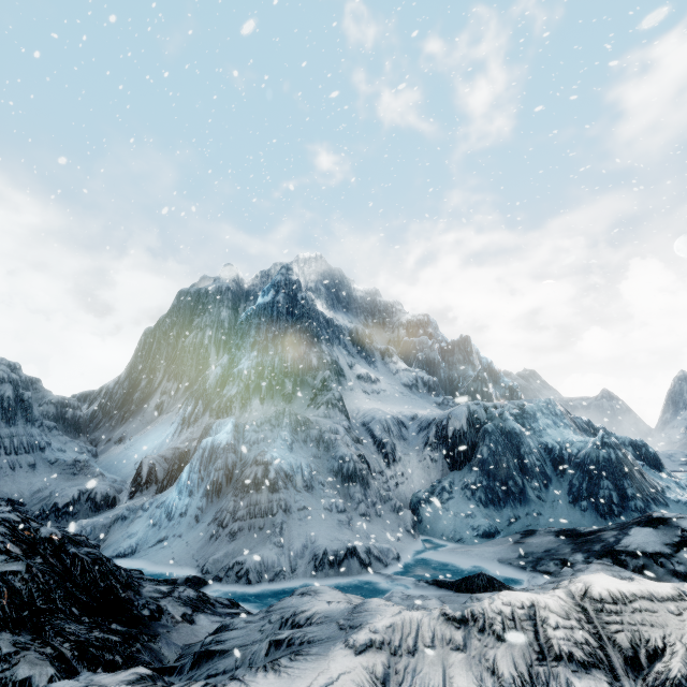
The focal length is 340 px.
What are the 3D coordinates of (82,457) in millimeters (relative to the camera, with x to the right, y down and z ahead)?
(-14244, 6230, 18719)

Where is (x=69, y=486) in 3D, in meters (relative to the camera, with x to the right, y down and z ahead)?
(-13.50, 7.05, 16.91)

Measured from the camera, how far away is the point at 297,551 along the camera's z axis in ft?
28.8

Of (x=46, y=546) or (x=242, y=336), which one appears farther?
(x=242, y=336)

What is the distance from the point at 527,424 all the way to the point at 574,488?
365cm

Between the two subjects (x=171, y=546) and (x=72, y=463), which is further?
(x=72, y=463)

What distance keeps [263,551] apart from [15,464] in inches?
648

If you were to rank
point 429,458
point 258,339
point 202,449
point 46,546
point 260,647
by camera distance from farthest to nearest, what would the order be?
point 258,339
point 429,458
point 202,449
point 46,546
point 260,647

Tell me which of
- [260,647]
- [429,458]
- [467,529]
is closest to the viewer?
[260,647]

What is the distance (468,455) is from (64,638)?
14013 mm

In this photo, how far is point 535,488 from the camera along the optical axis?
508 inches

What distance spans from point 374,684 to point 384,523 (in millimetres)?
10121

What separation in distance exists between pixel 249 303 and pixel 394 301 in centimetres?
1843

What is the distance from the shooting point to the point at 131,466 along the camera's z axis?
70.6ft

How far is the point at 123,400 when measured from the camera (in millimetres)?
31188

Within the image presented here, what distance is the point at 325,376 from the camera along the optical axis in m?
20.0

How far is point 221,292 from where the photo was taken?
3856 centimetres

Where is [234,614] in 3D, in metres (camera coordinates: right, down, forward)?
(-1.82, 4.53, 5.75)

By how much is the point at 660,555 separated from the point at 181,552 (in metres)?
11.8

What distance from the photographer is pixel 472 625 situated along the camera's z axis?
2982 mm

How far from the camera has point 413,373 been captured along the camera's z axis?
104 feet

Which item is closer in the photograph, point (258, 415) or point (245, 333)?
point (258, 415)

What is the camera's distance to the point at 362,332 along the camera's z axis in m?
33.9
